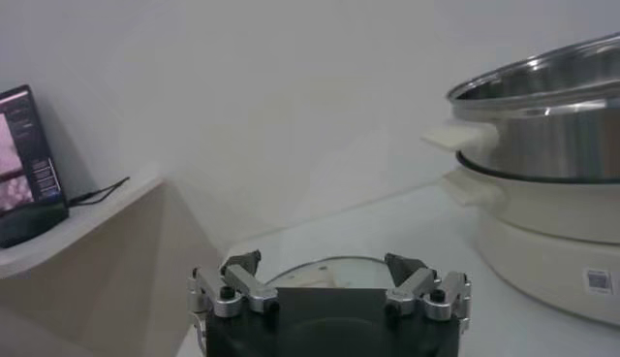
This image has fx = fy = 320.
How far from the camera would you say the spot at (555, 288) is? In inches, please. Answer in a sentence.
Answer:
Looking through the camera, the spot at (555, 288) is about 11.5 in away.
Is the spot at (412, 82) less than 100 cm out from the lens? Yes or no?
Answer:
yes
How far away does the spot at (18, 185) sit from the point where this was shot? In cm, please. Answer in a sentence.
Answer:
The spot at (18, 185) appears at a camera distance of 64.6 cm.
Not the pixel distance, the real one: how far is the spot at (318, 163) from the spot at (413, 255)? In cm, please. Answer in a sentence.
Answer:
The estimated distance from the spot at (413, 255) to the spot at (318, 163) is 28.5 cm.
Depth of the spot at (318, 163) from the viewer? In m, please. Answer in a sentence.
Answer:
The camera sees the spot at (318, 163) at a depth of 0.672 m.
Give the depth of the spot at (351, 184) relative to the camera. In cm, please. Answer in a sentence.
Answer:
Measured from the camera, the spot at (351, 184) is 68.1 cm away.
